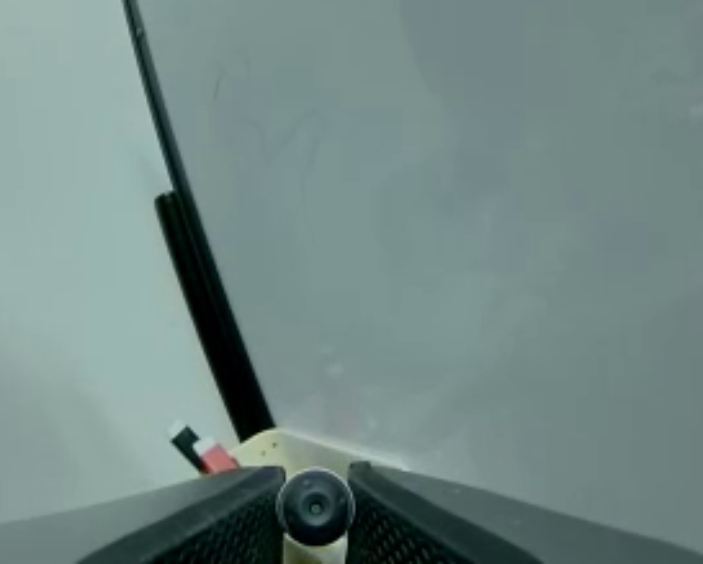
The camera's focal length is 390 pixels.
### From where the camera is, is the spot at pixel (310, 488) the more distant one compared to the spot at pixel (462, 336)? (Y/N)
N

### depth of the spot at pixel (403, 163)
Use mm. Leave out the unit.
113

### Less than 100 mm between the lens and the spot at pixel (45, 73)? (Y/N)
N

### distance from the spot at pixel (45, 73) to the spot at pixel (639, 503)? Use mm. Leave out the unit.
543

### Tell me if the spot at pixel (632, 81) is nearer to the camera than 100 mm. (Y/N)
Y

